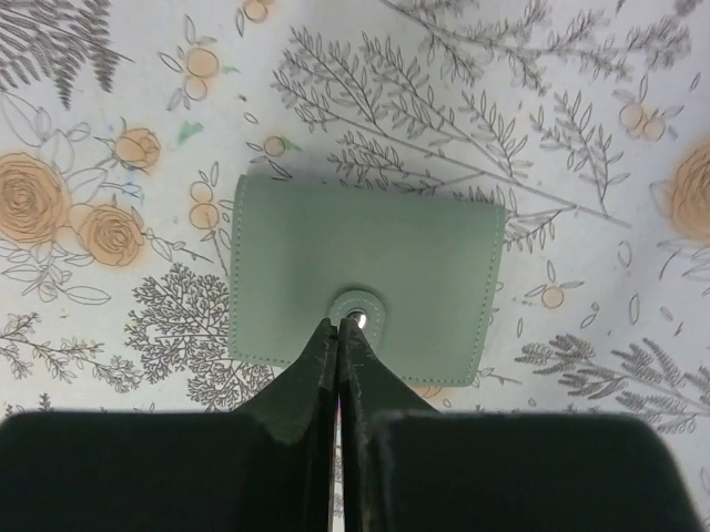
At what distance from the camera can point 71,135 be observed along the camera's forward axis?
19.6 centimetres

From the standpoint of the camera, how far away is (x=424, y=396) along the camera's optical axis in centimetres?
21.5

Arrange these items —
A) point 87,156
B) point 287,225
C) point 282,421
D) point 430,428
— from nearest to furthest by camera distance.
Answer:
point 430,428 → point 282,421 → point 287,225 → point 87,156

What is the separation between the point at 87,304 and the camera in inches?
8.30

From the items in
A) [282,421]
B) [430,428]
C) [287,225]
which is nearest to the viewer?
[430,428]

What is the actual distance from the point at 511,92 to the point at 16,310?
234mm

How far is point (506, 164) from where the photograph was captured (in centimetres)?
19.3

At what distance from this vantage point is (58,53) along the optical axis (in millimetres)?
189

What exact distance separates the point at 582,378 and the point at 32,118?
0.850 ft

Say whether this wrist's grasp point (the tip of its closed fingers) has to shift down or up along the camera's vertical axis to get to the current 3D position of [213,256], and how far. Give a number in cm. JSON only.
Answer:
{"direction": "up", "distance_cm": 2.4}

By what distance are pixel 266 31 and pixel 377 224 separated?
8.8 centimetres

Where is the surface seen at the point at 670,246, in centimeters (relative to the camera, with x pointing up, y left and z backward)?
(0.8, -12.9, -19.8)

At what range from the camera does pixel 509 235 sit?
0.199m

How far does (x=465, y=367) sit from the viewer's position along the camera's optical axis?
20.0 cm

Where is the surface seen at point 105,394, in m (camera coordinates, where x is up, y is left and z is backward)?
(-0.060, 0.117, -0.220)

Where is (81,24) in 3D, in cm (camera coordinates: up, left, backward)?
(9.6, 10.9, -18.7)

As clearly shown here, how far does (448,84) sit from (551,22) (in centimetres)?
4.4

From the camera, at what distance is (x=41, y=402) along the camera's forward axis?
222 mm

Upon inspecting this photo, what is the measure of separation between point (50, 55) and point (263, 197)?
0.109 metres

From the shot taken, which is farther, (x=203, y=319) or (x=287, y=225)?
(x=203, y=319)

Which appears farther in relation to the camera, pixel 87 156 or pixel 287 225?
pixel 87 156

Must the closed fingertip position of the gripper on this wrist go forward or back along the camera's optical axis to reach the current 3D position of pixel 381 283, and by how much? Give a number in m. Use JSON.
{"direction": "forward", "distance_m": 0.033}

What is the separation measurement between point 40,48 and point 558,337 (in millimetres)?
245

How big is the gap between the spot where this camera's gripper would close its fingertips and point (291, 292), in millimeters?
47

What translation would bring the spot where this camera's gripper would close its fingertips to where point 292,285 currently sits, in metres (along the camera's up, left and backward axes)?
(0.012, 0.020, -0.039)

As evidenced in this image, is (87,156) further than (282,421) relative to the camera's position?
Yes

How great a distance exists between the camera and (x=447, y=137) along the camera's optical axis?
192 mm
